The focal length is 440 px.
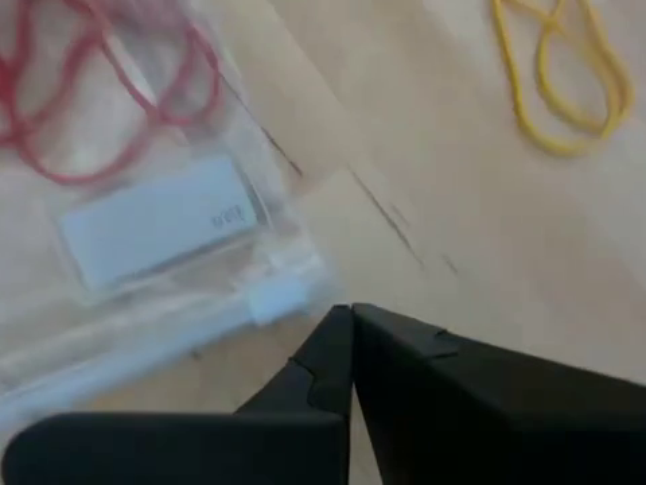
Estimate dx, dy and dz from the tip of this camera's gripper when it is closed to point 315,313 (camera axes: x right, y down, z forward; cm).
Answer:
(-0.9, 0.0, 0.9)

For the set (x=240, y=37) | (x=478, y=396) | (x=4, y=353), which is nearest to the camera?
(x=478, y=396)

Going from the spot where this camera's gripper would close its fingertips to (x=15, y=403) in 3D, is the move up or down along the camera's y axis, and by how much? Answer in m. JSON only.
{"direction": "down", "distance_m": 0.020}

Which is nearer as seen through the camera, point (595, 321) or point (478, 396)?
point (478, 396)

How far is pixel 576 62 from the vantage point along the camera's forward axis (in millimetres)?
150

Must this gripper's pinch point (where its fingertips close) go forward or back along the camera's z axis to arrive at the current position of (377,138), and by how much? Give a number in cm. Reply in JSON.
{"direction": "forward", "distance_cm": 2.3}

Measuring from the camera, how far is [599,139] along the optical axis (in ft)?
0.478

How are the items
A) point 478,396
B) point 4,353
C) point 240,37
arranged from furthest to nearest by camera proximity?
point 240,37
point 4,353
point 478,396

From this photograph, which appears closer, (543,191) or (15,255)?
(15,255)

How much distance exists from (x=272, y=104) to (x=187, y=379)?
3.16 inches

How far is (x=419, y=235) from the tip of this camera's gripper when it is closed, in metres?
0.035

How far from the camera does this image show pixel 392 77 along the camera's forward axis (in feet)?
0.450

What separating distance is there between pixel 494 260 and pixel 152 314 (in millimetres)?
98

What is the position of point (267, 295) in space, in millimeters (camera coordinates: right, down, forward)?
(-15, 14, 117)

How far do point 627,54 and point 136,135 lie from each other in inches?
6.54

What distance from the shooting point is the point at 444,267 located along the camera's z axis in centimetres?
12.7

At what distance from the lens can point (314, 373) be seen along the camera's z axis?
70 mm

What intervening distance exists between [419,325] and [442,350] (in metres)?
0.020

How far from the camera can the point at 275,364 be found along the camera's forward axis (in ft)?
0.374

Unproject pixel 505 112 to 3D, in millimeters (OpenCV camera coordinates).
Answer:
(58, -42, 142)

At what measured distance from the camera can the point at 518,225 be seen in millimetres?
134

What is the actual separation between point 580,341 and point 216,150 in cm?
12.0

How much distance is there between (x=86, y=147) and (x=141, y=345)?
0.183 ft

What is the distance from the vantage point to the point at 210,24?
13.0 cm

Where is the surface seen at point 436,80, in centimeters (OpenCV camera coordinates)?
(3.6, -5.2, 14.0)

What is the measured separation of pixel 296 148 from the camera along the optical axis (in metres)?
0.127

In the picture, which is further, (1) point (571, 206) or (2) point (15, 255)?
(1) point (571, 206)
